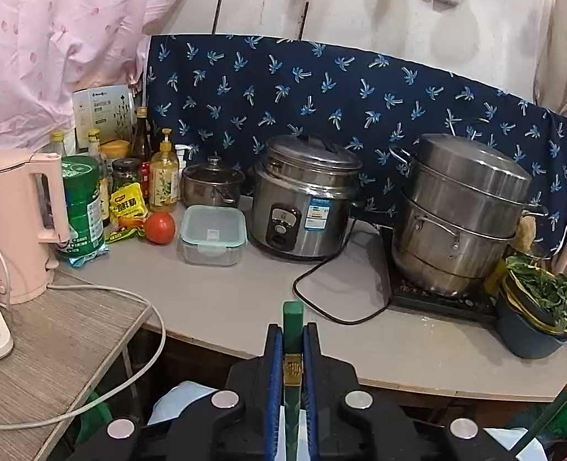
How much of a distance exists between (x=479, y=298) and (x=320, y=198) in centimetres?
45.2

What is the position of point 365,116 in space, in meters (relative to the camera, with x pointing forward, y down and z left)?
(0.914, -0.326, -0.230)

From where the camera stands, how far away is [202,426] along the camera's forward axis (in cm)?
6.4

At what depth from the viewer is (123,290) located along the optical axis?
0.565 meters

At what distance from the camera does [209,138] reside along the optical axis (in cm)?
106.4

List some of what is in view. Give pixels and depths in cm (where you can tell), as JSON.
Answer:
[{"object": "green chopstick", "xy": [292, 417]}, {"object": "lunchbox", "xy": [212, 235], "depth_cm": 73.3}, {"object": "black cord", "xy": [348, 323]}]

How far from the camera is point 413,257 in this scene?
2.312ft

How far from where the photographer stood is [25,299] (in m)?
0.469

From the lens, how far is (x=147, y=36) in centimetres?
89.5

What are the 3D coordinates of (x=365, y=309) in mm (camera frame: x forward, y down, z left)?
(688, 165, -171)

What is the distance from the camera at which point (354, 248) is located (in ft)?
3.086

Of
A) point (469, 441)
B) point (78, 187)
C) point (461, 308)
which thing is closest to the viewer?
point (469, 441)

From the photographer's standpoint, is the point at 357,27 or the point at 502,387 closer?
the point at 502,387

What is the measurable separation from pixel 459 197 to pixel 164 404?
639 mm

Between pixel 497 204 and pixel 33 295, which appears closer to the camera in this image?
pixel 33 295

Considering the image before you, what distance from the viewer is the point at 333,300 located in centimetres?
70.5

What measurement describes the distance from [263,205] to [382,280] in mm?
340

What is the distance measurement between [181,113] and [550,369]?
4.180ft
